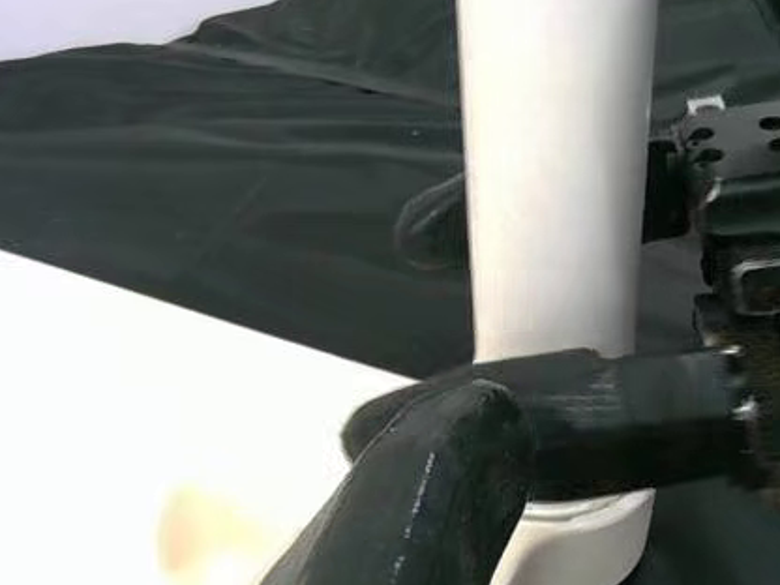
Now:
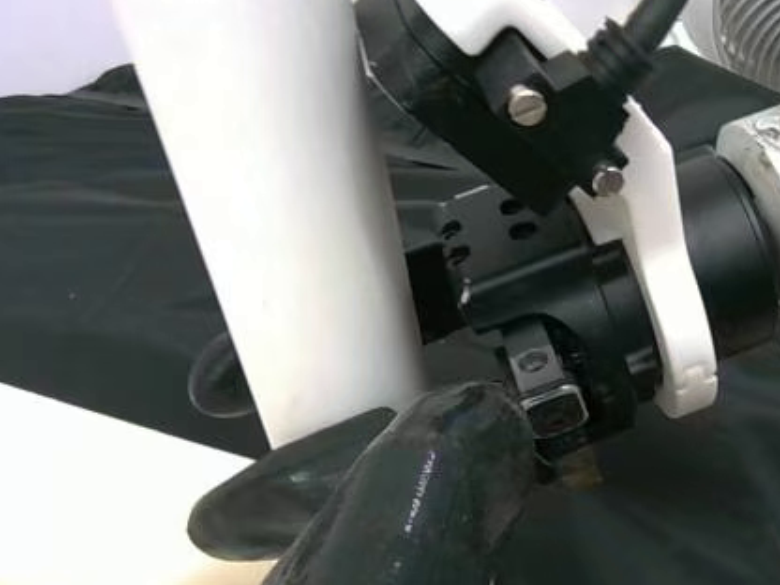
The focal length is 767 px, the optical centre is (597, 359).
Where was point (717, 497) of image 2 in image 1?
out of view
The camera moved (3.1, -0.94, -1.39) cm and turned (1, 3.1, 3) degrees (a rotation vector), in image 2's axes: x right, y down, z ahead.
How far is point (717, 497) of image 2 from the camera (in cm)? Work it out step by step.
Same point in image 1: out of view, so can't triangulate
Depth by eye ≈ 26.5 cm
